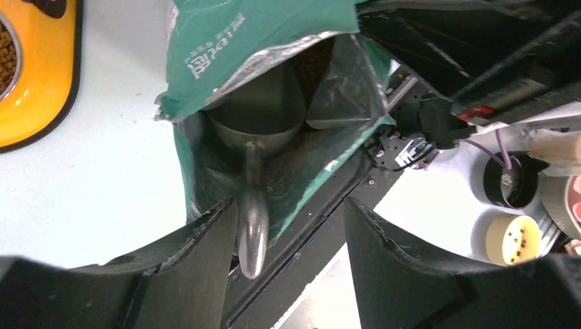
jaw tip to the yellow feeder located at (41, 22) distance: 38.0 cm
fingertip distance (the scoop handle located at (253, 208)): 2.9 cm
